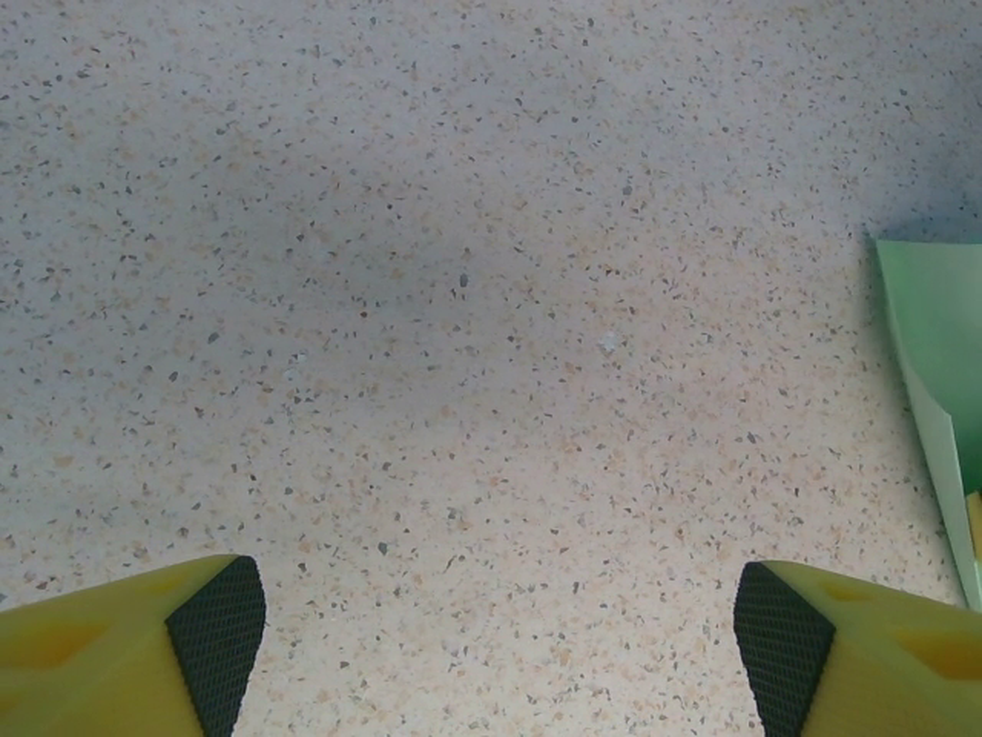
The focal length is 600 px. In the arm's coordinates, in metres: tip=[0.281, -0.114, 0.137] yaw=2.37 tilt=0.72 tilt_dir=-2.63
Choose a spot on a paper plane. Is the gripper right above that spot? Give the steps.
Paper plane: at (936, 353)
Going straight down, the gripper lands at: (417, 536)
Error right in the picture ≈ 0.239 m
Error up in the picture ≈ 0.079 m
Picture right, in the arm's axes = (cos(yaw), sin(yaw)) = (cos(2.37), sin(2.37)) = (-0.717, 0.697)
Picture up, in the arm's axes = (-sin(yaw), cos(yaw)) = (-0.697, -0.717)
Move = error right × picture right + error up × picture up = 0.239 × (-0.717, 0.697) + 0.079 × (-0.697, -0.717) = (-0.226, 0.110) m
New position = tip + move = (0.281, -0.114) + (-0.226, 0.110) = (0.055, -0.004) m
Length of the move = √((-0.226)² + 0.110²) = 0.251 m
Lined up (within 0.02 m)? 0.251 ≥ 0.02, so no
